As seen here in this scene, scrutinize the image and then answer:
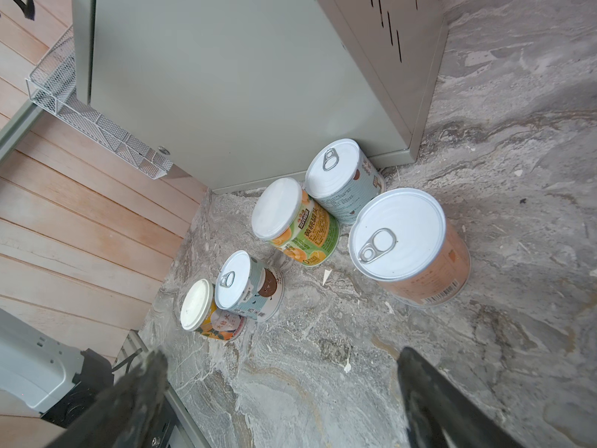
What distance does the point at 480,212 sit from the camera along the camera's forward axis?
228mm

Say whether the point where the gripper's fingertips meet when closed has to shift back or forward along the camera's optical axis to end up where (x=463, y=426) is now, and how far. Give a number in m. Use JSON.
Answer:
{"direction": "back", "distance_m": 0.029}

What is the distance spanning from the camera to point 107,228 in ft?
2.098

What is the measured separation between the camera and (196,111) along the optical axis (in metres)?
0.359

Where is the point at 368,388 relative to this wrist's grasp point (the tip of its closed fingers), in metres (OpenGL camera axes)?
(0.068, -0.083, -0.126)

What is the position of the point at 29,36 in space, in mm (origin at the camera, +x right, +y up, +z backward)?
(-642, 421, -537)

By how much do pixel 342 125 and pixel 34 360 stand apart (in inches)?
18.19

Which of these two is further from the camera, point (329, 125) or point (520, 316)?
point (329, 125)

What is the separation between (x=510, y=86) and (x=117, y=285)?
0.861 m

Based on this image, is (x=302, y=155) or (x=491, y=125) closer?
(x=491, y=125)

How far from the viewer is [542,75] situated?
24.6cm

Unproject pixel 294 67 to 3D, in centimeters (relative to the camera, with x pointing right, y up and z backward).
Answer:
(-0.5, 13.9, -23.5)

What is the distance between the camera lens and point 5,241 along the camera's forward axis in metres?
0.508

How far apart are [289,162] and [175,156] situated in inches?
12.47

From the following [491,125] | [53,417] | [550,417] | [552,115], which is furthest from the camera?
[53,417]

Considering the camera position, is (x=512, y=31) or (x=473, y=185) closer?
(x=473, y=185)

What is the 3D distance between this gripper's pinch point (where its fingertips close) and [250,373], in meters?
0.260

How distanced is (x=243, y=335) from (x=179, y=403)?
15.9 centimetres

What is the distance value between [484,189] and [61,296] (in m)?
0.845

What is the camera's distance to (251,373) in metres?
0.313

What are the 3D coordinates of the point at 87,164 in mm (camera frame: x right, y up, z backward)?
(-555, 148, -609)

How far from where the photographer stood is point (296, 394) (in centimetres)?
26.2

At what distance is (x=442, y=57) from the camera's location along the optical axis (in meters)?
0.342

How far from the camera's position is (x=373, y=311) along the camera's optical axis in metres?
0.249

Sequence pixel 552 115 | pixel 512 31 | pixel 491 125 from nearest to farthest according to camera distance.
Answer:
pixel 552 115 → pixel 491 125 → pixel 512 31

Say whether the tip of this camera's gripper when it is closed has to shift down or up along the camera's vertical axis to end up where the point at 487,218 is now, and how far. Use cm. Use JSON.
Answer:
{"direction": "up", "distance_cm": 5.4}
